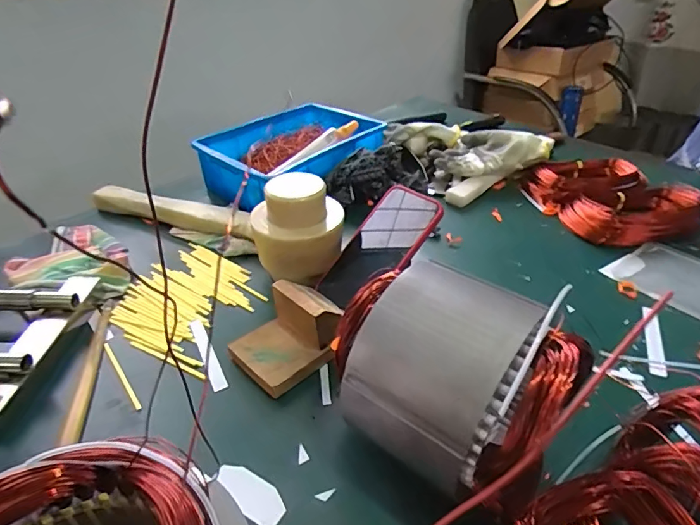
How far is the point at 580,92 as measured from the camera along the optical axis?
1600 millimetres

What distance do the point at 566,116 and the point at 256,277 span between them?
54.94 inches

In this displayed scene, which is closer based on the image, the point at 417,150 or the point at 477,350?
the point at 477,350

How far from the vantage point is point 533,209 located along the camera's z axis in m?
0.746

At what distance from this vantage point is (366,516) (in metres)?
0.368

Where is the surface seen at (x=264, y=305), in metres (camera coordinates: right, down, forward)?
(-0.101, 0.051, 0.556)

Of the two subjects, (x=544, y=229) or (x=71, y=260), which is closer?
(x=71, y=260)

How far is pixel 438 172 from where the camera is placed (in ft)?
2.704

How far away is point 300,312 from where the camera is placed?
1.526ft

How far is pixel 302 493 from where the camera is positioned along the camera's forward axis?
381 millimetres

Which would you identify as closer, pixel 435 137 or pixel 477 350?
pixel 477 350

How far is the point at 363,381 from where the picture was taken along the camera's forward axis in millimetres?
335

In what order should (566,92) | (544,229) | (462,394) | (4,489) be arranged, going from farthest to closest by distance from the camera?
(566,92), (544,229), (462,394), (4,489)

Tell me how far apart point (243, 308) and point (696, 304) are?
0.534 m

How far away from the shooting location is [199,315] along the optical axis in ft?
1.774

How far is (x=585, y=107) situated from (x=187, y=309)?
5.532 feet

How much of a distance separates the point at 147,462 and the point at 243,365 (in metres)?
0.254

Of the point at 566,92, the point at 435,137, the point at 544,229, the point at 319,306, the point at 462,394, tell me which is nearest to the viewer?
the point at 462,394

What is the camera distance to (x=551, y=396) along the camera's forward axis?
28.3 centimetres

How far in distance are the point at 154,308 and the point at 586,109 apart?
171.4 cm

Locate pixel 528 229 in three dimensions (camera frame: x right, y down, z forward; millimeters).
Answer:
(265, -48, 699)

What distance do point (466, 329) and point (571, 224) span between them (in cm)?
48.6

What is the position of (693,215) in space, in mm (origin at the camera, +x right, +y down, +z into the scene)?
(478, -66, 654)
